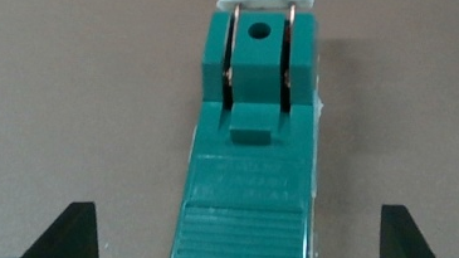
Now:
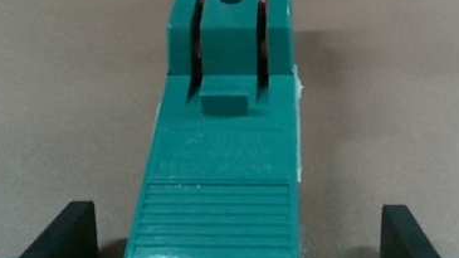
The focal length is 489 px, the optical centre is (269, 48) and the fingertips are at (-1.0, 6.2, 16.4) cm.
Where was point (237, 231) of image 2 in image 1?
[257, 251]
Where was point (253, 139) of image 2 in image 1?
[274, 168]
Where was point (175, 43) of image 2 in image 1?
[208, 75]
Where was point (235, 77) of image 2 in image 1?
[261, 106]
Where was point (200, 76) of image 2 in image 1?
[231, 102]
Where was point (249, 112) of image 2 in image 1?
[272, 142]
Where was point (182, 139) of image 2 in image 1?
[214, 165]
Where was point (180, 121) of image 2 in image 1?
[212, 147]
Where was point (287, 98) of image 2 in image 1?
[306, 128]
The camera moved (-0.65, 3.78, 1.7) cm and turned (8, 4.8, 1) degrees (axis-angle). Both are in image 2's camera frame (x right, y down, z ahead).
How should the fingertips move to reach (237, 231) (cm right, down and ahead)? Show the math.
Same point in image 1: (257, 251)
Lens distortion: small
With the camera's turn undone = (257, 251) rotated by (-8, -4.8, -1) degrees = (218, 339)
Shift in y = 339 − 231 = 108 px
Pixels from centre = 339 − 48 = 291 px
Depth = (focal length × move down − pixels from centre × move ahead) / shift = (489 × 3.78 − 291 × 1.7) / 108 = (1848.42 − 494.7) / 108 = 1353.72 / 108 = 12.5 cm
Right of the camera = (x − centre x) × depth / focal length = (237 − 269) × 12.5 / 489 = -0.8 cm
Down from the camera = (y − centre y) × depth / focal length = (231 − 48) × 12.5 / 489 = 4.7 cm
From the fingertips = (right, down, depth) − fingertips = (-0.8, 4.7, 12.5) − (-1.0, 6.2, 16.4) = (0.2, -1.5, -3.9) cm
Between the fingers? no
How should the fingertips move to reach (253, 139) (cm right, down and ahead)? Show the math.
Same point in image 1: (274, 168)
Lens distortion: small
With the camera's turn undone = (274, 168) rotated by (-8, -4.8, -1) degrees = (235, 244)
Shift in y = 244 − 139 = 105 px
Pixels from centre = 244 − 48 = 196 px
Depth = (focal length × move down − pixels from centre × move ahead) / shift = (489 × 3.78 − 196 × 1.7) / 105 = (1848.42 − 333.2) / 105 = 1515.22 / 105 = 14.4 cm
Right of the camera = (x − centre x) × depth / focal length = (253 − 269) × 14.4 / 489 = -0.5 cm
Down from the camera = (y − centre y) × depth / focal length = (139 − 48) × 14.4 / 489 = 2.7 cm
From the fingertips = (right, down, depth) − fingertips = (-0.5, 2.7, 14.4) − (-1.0, 6.2, 16.4) = (0.5, -3.5, -2.0) cm
Between the fingers? no
